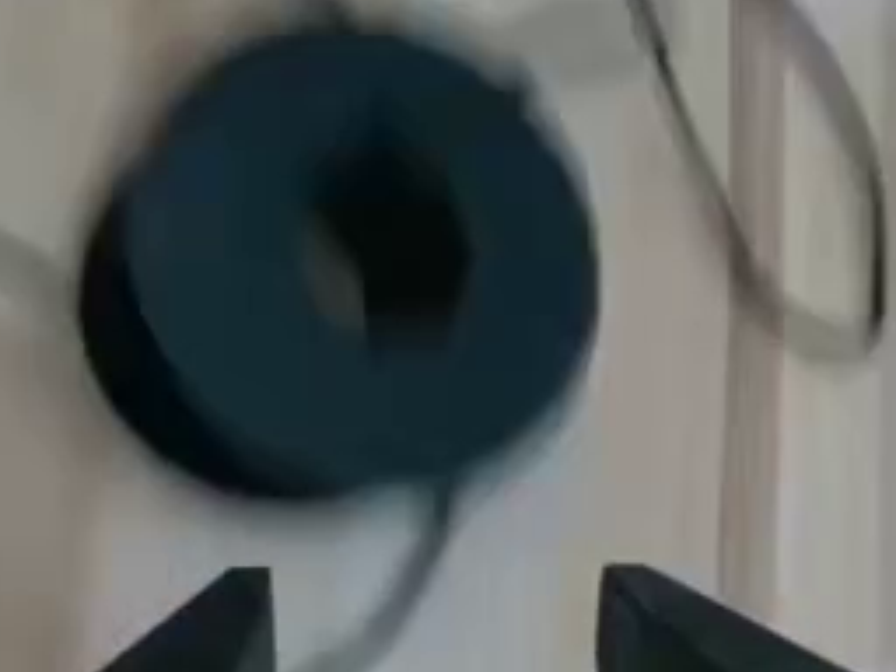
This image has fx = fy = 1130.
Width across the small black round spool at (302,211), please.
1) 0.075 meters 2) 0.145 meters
1
